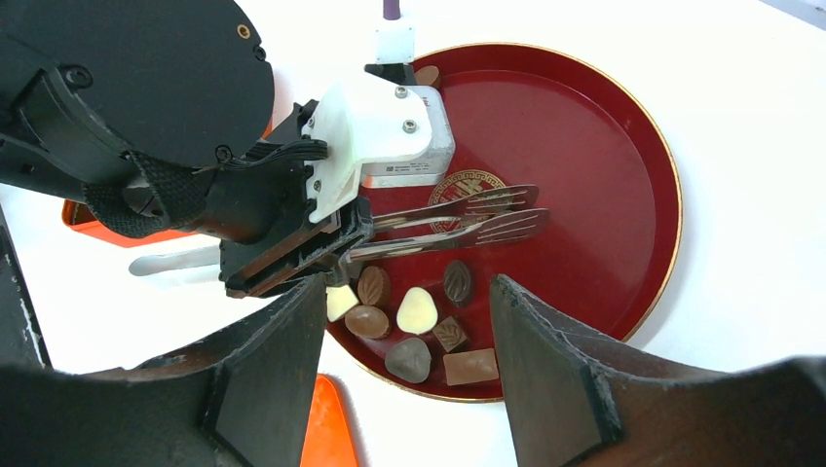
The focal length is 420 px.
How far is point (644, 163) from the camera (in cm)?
32.7
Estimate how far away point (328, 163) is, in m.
0.191
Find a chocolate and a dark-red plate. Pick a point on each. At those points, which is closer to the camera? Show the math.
Chocolate: pixel (471, 369), depth ~ 29.3 cm
Dark-red plate: pixel (554, 130), depth ~ 35.5 cm
Depths: 29.3 < 35.5
Closer: chocolate
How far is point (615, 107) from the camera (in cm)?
34.0
